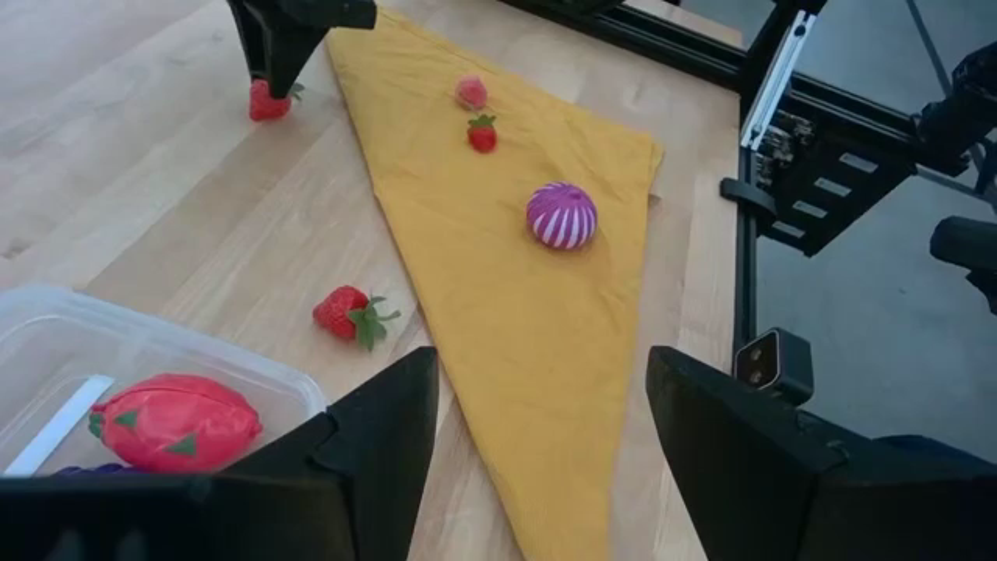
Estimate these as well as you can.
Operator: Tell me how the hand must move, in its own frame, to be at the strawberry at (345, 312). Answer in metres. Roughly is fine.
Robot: 0.11 m left, 0.06 m down, 0.18 m forward
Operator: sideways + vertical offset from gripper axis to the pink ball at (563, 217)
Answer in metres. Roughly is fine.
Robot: 0.03 m right, 0.03 m down
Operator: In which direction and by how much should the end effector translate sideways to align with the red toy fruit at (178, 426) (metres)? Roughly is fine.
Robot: 0.16 m left
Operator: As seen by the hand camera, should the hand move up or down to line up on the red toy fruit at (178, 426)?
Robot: down
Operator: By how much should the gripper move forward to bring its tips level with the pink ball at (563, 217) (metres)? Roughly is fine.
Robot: 0.27 m
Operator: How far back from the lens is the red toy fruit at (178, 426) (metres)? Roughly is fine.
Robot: 0.23 m
